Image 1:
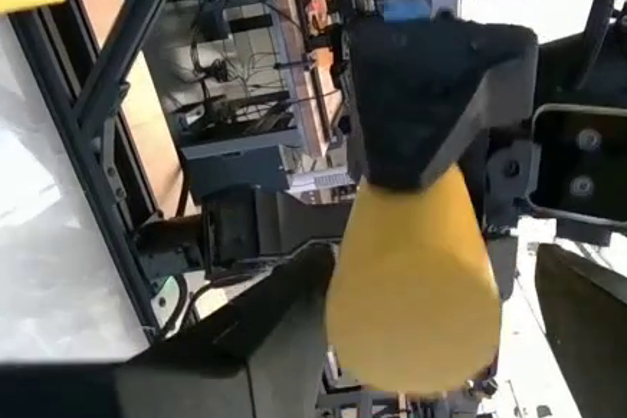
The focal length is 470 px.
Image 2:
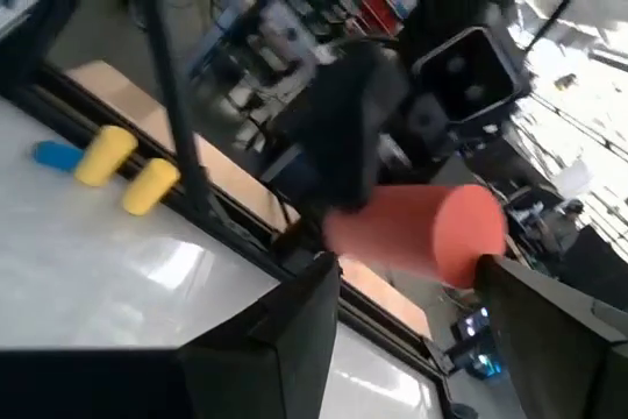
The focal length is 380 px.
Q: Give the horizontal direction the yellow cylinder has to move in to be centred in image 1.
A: left
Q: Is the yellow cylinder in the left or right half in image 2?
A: left
